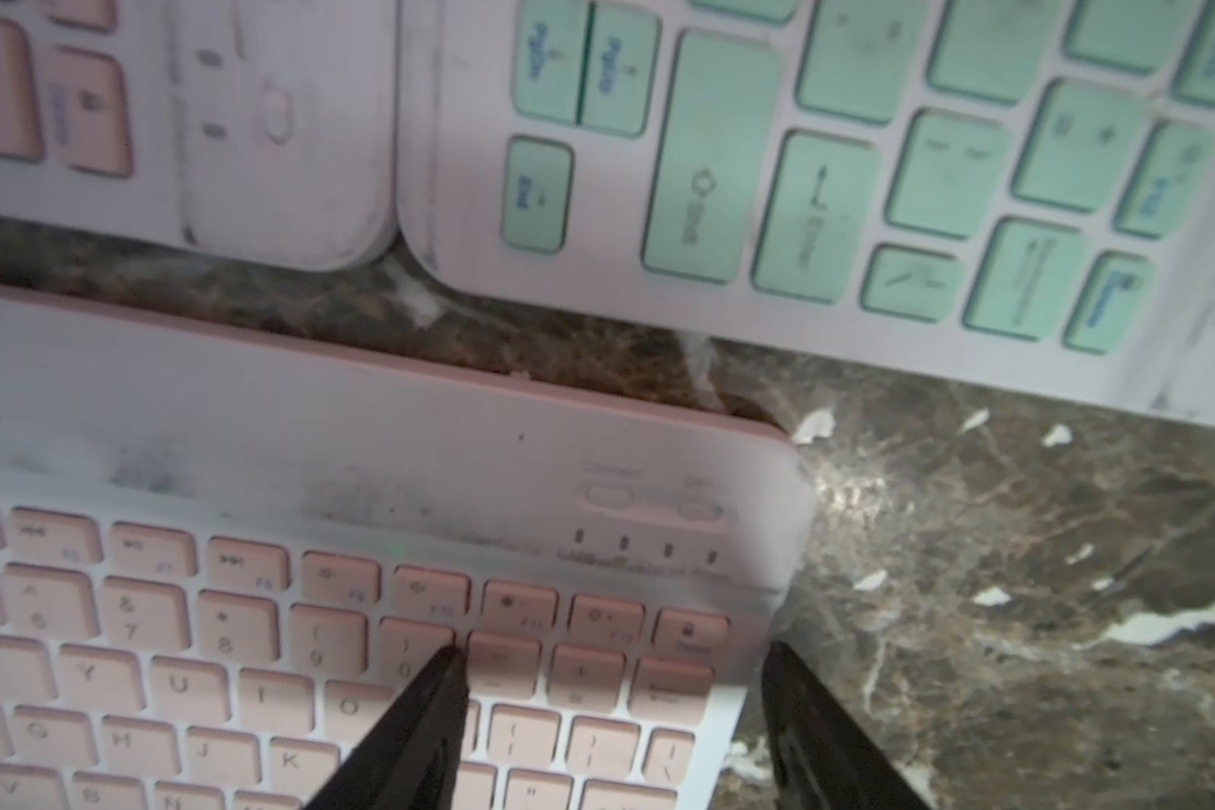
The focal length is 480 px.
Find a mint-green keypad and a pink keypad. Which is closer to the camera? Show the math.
Mint-green keypad: at (864, 166), depth ~ 6.9 cm
Pink keypad: at (232, 650), depth ~ 9.5 cm
Compare the depths: 6.9 < 9.5
Closer: mint-green keypad
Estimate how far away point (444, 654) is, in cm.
8.9
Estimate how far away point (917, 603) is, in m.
0.10
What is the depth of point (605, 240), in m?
0.07
